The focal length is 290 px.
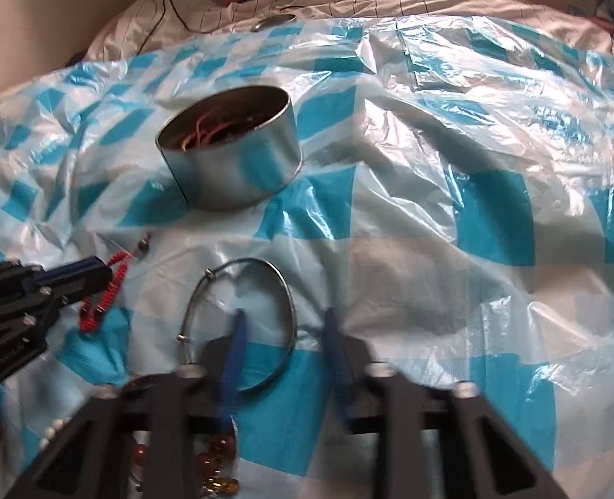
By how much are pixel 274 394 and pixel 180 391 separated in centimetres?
4.8

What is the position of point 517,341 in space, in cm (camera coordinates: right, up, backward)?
(9.2, -3.9, -9.4)

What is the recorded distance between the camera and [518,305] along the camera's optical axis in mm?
105

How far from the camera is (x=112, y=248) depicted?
0.163m

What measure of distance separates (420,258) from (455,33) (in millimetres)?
382

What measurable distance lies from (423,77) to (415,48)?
3.09 inches

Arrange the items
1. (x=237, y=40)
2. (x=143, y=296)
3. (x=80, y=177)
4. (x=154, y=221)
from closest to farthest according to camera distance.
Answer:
(x=143, y=296), (x=154, y=221), (x=80, y=177), (x=237, y=40)

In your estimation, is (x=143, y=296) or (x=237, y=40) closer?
(x=143, y=296)

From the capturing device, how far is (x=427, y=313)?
10.9 cm

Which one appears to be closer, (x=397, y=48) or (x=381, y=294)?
(x=381, y=294)

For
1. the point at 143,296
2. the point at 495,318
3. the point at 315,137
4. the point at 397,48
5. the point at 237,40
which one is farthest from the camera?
the point at 237,40

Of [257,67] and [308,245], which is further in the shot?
[257,67]

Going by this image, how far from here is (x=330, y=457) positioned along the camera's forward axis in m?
0.084

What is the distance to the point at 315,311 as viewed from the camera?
0.120 m

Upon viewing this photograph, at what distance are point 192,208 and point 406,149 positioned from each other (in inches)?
5.76

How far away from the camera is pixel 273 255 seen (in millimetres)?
139

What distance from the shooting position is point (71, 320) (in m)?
0.138

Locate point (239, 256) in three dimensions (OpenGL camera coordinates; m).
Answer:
(-0.034, -0.004, -0.143)

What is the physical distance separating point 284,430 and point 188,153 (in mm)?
150

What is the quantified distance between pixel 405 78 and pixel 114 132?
31.8cm

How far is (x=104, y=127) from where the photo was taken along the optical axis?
0.263 m

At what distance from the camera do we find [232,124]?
8.09 inches

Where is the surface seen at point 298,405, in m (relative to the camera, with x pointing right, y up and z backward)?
(-0.002, -0.061, -0.099)
